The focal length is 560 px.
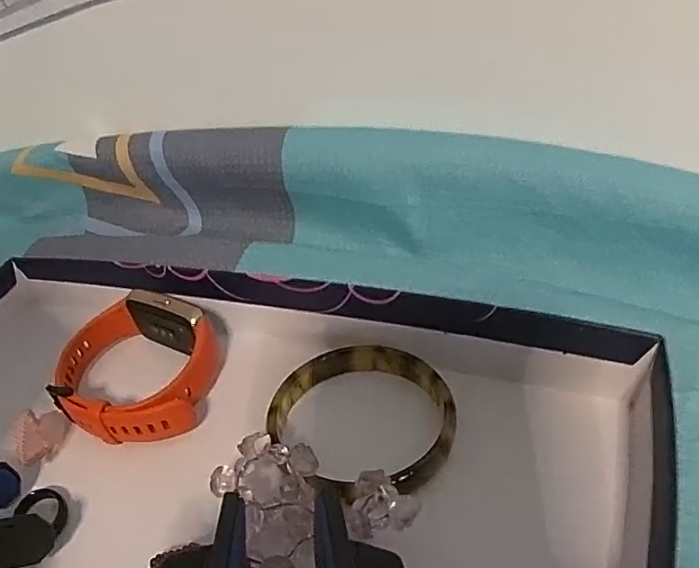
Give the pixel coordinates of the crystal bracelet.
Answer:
(273, 484)

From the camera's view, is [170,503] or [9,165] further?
[9,165]

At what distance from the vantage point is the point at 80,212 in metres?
0.365

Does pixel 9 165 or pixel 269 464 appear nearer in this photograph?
pixel 269 464

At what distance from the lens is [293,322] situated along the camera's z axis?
0.206 metres

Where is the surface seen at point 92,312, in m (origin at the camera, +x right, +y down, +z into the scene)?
(-0.121, 0.011, 0.242)

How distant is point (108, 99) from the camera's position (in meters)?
0.325

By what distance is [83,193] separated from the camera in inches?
14.10

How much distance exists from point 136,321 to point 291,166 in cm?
11.4

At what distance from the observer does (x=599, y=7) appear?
0.644 feet

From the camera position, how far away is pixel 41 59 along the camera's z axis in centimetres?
32.2

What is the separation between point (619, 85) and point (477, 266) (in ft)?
0.365

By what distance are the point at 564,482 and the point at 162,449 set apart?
0.441 feet

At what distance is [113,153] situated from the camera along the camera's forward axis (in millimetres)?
324

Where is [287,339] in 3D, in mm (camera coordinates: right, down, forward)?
(-23, 21, 209)

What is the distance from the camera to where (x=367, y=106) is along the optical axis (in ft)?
0.883

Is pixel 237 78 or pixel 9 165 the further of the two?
pixel 9 165

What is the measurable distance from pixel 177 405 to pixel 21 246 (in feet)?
0.800
